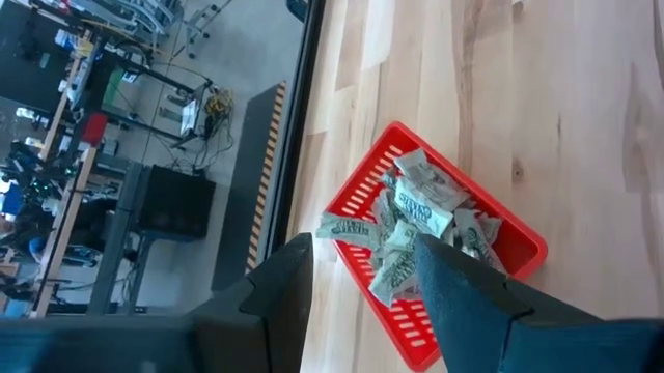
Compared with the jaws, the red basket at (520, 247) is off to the right.
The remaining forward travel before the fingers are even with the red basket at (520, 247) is 4in.
